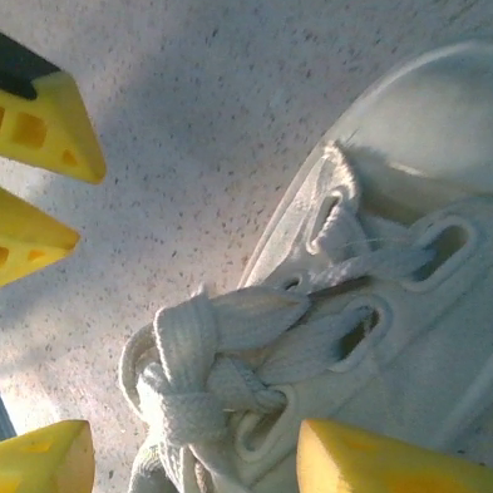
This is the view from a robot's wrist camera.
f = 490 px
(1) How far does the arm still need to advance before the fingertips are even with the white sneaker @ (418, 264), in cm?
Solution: 4.9 centimetres.
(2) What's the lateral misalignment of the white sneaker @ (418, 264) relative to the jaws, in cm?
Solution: Right 6.0 centimetres.
